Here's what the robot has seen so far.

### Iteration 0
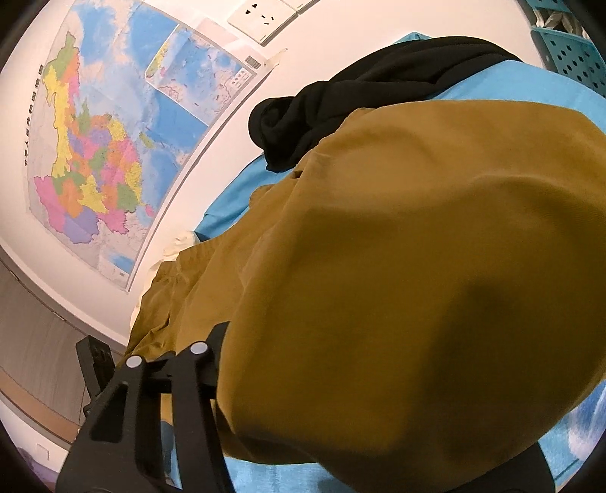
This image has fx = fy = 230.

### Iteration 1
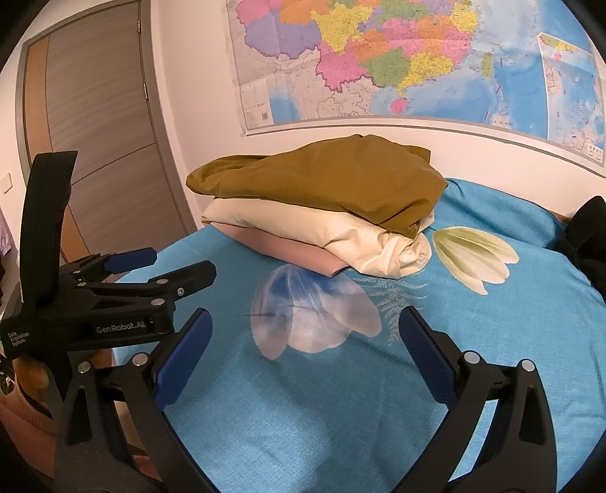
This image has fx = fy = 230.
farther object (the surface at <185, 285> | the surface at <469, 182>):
the surface at <469, 182>
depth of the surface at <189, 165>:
106.4 cm
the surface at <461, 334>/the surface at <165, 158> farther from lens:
the surface at <165, 158>
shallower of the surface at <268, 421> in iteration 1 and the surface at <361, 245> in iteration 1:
the surface at <268, 421> in iteration 1
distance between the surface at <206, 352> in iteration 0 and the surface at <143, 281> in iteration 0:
77.1 cm
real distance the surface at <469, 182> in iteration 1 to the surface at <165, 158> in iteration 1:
137.0 cm
